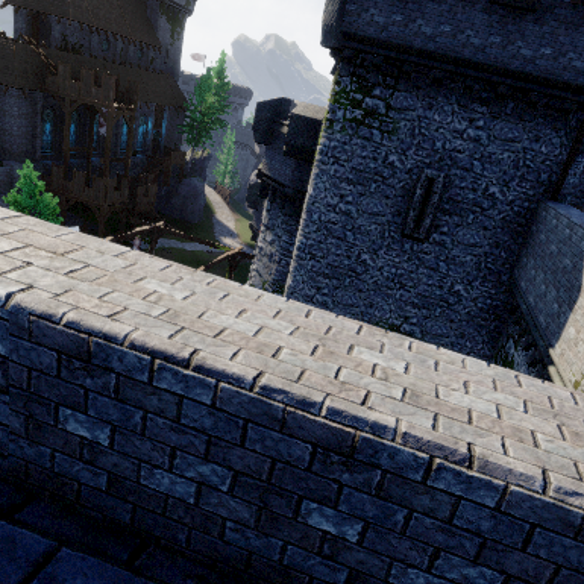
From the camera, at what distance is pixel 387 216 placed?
55.9 feet

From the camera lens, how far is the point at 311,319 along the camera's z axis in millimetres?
2601

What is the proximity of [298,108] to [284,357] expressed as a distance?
65.8 ft

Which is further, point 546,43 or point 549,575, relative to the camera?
point 546,43

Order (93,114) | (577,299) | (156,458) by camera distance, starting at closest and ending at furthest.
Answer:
(156,458), (577,299), (93,114)

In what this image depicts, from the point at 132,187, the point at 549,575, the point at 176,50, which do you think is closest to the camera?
the point at 549,575

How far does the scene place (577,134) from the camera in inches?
570

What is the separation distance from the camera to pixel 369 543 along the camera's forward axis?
6.46 feet

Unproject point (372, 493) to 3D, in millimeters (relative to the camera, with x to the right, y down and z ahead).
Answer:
(321, 794, 1893)

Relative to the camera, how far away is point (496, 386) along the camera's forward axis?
2.33 m

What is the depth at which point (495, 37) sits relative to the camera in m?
14.1

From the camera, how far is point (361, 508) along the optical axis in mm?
1928

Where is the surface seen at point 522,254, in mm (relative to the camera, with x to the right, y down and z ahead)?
(7509, -1233, 15331)

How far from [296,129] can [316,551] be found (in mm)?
19905

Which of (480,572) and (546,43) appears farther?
(546,43)

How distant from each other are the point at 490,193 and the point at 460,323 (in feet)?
15.6

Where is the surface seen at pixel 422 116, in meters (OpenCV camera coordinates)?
(4.32, -5.79, 15.75)

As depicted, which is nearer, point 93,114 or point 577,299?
point 577,299

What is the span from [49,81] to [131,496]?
45787 millimetres

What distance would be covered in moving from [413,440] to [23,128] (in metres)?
47.1

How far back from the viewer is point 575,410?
89.2 inches

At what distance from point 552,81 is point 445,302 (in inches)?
305

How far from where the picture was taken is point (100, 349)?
2.07 m
